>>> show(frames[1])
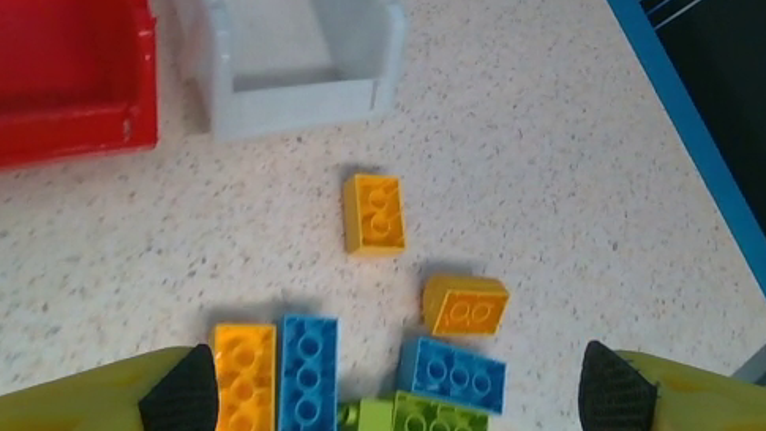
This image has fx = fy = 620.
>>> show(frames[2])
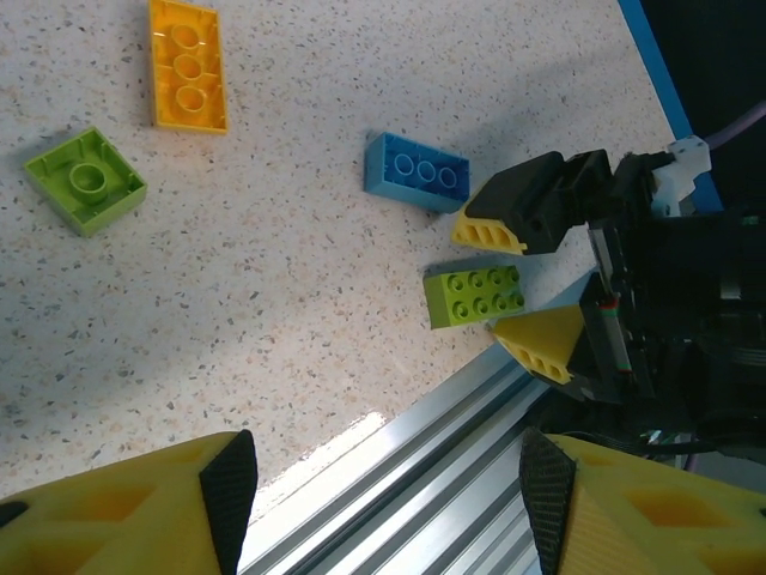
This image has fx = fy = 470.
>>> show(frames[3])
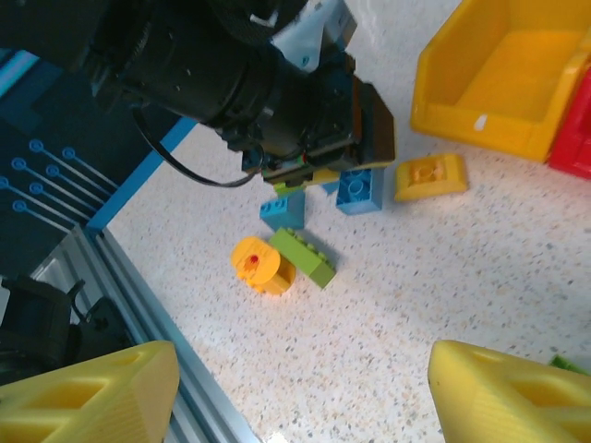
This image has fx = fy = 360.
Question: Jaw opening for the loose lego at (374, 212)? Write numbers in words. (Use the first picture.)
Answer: four centimetres

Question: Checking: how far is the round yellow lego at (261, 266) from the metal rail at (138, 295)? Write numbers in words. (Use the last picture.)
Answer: twenty-one centimetres

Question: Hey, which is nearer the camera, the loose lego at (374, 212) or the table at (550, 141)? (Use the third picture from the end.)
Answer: the loose lego

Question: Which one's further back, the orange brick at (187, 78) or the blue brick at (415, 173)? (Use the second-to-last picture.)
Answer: the blue brick

